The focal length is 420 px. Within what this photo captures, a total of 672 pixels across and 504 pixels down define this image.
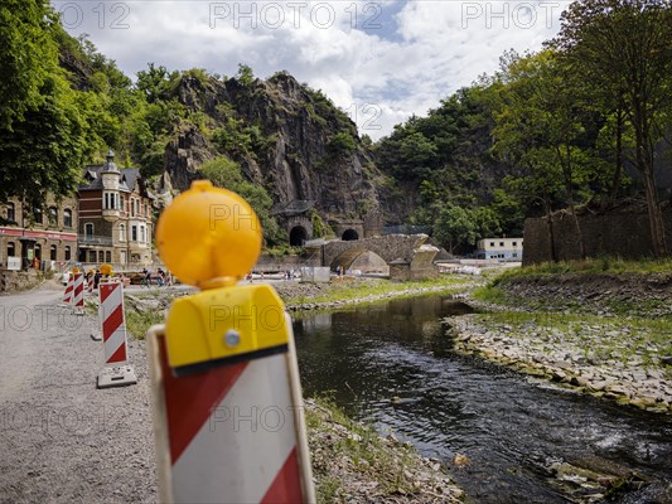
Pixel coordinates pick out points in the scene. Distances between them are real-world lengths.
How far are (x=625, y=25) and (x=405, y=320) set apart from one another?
15475 mm

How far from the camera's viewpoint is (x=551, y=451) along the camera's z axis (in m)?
6.03

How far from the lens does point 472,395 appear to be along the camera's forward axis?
8.74 meters

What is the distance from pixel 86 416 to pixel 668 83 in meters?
23.7

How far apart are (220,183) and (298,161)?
22072 millimetres

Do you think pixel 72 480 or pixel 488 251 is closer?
pixel 72 480

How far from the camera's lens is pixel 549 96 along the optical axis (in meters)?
22.5

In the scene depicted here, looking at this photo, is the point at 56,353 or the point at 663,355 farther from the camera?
the point at 663,355

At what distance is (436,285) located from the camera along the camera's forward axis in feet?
130

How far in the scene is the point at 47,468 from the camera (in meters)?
3.38

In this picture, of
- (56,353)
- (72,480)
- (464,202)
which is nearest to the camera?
(72,480)

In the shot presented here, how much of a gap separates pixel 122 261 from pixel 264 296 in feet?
153

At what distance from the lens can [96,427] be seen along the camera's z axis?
429cm

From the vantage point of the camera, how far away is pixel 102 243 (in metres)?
41.4

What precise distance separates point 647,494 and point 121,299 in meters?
7.51

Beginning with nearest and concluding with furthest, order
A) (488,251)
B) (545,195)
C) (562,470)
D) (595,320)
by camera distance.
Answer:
(562,470), (595,320), (545,195), (488,251)

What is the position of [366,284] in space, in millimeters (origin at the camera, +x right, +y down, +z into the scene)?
(2623, 2796, 36490)

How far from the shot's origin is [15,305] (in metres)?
13.1

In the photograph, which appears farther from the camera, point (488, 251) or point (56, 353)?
point (488, 251)

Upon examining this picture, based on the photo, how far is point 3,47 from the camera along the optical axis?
24.1 ft

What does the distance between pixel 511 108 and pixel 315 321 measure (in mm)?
17084

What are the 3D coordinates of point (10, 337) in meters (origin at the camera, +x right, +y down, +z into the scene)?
(-6.41, 1.68, 8.22)

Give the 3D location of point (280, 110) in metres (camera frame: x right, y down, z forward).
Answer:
(-10.07, -25.70, 75.92)
